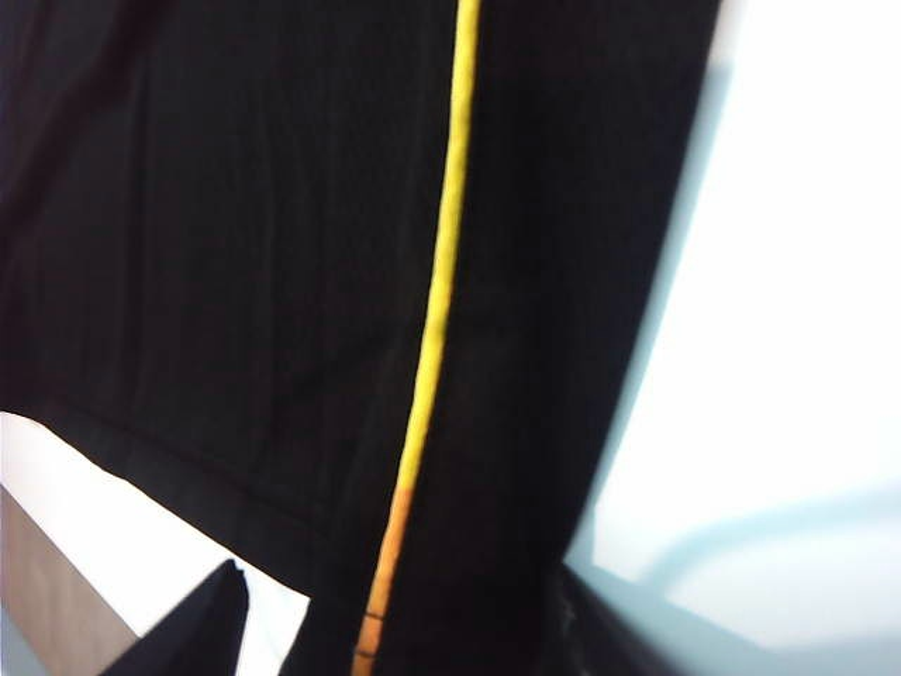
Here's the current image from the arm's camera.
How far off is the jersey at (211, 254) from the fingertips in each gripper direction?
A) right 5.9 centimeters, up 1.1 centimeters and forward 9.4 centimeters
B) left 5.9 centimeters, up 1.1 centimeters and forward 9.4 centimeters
B
